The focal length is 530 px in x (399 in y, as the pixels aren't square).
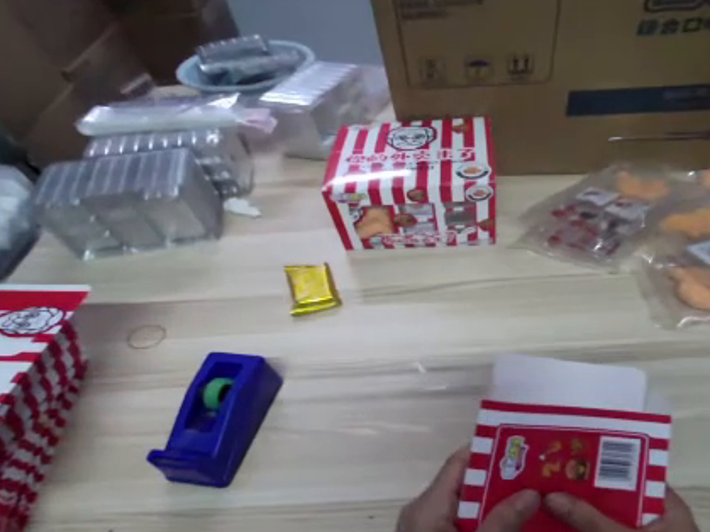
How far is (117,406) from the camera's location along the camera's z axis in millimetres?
596

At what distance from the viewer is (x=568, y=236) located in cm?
66.5

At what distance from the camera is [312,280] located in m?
0.680

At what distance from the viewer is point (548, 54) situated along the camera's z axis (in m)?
0.650

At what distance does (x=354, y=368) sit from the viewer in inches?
22.43

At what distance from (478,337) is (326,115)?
1.888ft

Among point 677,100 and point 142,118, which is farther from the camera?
point 142,118

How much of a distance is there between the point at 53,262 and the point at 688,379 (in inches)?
33.07

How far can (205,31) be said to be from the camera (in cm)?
181.2

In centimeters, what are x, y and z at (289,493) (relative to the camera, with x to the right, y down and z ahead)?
(-5.8, 27.2, 46.2)

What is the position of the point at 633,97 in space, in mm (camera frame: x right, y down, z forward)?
(365, -290, 686)

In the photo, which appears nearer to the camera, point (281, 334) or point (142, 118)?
point (281, 334)

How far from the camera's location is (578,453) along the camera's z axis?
0.994ft

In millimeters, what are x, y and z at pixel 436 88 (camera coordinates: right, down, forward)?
(109, -297, 714)

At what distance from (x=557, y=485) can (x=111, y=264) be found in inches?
27.81

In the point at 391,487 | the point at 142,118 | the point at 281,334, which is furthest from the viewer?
the point at 142,118

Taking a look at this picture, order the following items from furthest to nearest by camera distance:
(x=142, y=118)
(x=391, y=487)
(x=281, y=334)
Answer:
(x=142, y=118) → (x=281, y=334) → (x=391, y=487)

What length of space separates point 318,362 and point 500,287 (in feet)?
0.815

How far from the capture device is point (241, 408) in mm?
508

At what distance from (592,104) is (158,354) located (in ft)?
2.248

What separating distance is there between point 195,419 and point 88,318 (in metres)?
0.307

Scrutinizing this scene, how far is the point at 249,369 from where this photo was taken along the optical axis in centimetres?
52.5
